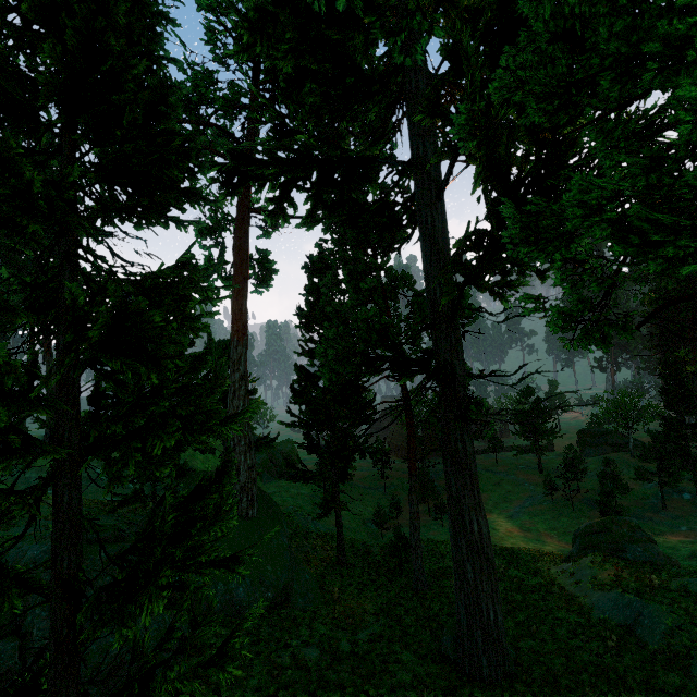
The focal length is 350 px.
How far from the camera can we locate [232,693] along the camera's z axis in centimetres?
1105

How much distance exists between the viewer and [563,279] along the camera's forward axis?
6.50 metres

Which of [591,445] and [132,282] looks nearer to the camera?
[132,282]

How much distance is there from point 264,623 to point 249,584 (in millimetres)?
1889

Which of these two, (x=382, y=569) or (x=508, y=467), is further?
(x=508, y=467)

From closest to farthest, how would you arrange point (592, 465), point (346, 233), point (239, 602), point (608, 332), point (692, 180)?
1. point (692, 180)
2. point (608, 332)
3. point (239, 602)
4. point (346, 233)
5. point (592, 465)

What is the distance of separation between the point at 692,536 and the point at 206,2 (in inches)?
2288

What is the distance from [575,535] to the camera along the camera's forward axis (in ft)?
87.6

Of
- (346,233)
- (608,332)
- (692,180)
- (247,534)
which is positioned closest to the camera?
(692,180)

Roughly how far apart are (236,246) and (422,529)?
3485 centimetres

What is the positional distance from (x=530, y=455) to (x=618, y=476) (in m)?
27.1

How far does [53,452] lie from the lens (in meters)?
4.27

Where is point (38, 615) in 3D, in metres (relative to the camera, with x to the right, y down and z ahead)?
(-8.93, 7.70, 10.04)

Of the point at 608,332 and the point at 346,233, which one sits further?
the point at 346,233

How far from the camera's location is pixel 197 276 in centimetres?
495

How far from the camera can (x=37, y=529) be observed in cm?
1847

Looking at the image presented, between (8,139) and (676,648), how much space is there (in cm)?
2411

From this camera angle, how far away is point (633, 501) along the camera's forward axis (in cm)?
4134

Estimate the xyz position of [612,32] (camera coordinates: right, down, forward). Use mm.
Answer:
(4115, -4929, 5430)

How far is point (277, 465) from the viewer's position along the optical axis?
5603cm

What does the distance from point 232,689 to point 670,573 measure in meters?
24.5

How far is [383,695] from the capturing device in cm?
1236

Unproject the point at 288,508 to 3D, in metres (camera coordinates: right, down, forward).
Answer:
(-6.09, 16.07, 35.09)
